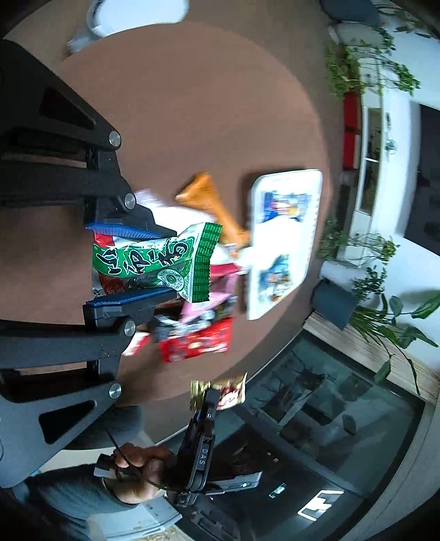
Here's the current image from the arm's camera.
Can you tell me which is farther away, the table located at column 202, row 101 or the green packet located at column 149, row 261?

the table

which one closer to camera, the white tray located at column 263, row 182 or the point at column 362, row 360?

the white tray located at column 263, row 182

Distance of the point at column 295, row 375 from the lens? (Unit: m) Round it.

2.2 m

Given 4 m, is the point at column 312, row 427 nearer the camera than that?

yes

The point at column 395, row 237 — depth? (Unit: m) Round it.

1.5 m

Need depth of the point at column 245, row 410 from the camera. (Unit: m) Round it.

1.9 m

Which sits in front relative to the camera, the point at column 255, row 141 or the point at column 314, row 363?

the point at column 255, row 141

